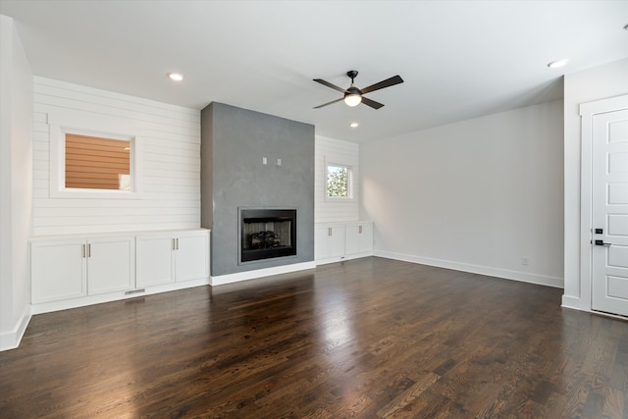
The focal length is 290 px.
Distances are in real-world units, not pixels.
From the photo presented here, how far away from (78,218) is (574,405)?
5.73m

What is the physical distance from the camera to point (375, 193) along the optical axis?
7.59 m

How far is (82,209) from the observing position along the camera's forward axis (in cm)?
424

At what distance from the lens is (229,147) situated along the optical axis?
197 inches

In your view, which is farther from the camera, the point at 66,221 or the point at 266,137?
the point at 266,137

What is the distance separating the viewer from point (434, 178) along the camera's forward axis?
6414 mm

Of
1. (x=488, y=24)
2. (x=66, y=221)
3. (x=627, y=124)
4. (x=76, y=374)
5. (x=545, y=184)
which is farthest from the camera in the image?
(x=545, y=184)

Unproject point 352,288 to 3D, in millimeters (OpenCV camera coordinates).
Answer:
(616, 1264, 4645)

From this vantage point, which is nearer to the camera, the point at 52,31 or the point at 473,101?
the point at 52,31

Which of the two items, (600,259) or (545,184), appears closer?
(600,259)

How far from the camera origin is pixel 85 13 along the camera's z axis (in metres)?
2.62

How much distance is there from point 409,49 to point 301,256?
4129mm

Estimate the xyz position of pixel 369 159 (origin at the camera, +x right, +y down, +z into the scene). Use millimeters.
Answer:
(1467, -1324, 7727)

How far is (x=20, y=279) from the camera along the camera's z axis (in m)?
3.05

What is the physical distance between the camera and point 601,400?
200 cm

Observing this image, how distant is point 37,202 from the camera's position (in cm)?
393

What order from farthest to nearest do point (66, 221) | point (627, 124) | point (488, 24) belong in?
point (66, 221), point (627, 124), point (488, 24)

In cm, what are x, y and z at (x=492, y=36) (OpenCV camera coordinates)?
(180, -174, 295)

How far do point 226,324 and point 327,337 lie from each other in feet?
3.81

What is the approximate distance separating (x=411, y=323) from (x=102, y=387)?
2.90 metres

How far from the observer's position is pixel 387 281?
512 cm

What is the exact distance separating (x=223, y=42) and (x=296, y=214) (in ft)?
11.3

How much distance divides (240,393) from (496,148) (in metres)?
5.74
